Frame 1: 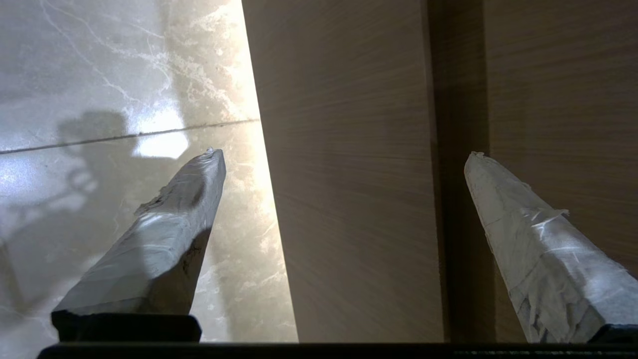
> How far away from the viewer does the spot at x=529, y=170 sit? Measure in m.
0.125 m.
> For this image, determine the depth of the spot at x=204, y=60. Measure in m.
0.550 m.
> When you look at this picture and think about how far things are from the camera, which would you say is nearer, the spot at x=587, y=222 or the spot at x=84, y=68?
The spot at x=587, y=222.
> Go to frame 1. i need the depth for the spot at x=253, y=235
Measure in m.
0.618 m.
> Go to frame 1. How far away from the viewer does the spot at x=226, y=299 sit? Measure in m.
0.601 m.
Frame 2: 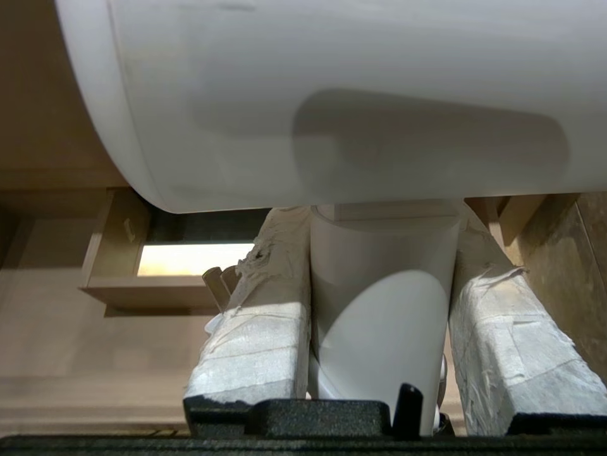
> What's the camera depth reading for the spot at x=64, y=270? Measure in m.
0.694 m.
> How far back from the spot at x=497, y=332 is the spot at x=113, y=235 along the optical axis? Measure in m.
0.530 m.
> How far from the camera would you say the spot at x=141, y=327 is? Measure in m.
0.642 m.
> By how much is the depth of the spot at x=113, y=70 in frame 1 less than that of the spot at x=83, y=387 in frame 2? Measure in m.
0.125 m.
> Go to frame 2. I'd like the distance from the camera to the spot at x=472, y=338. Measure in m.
0.090 m.
